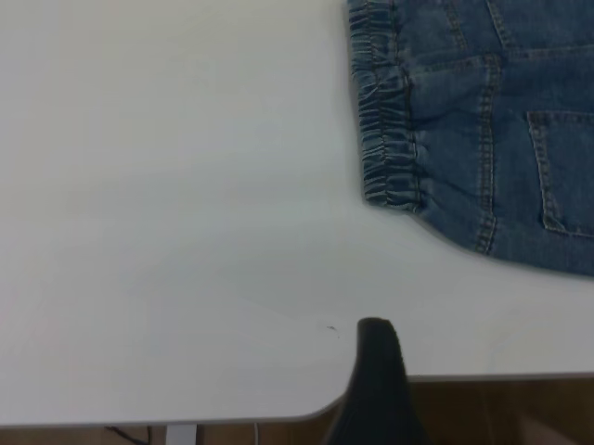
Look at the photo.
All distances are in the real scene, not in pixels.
distance from the spot at pixel column 93, row 237 to the spot at pixel column 5, row 182 is roughly 0.102 m
The spot at pixel column 5, row 182 has a depth from the camera of 0.495 m.
Taking depth into account, the spot at pixel column 37, row 380 and the spot at pixel column 138, row 239 are 0.128 m apart.
From the viewpoint of this photo, the spot at pixel column 37, row 380 is 0.411 m away.
Between the spot at pixel column 137, row 227 and the spot at pixel column 392, row 417, the one that lies farther from the camera is the spot at pixel column 137, row 227.
The distance from the camera to the spot at pixel column 93, row 237 is 0.467 m.
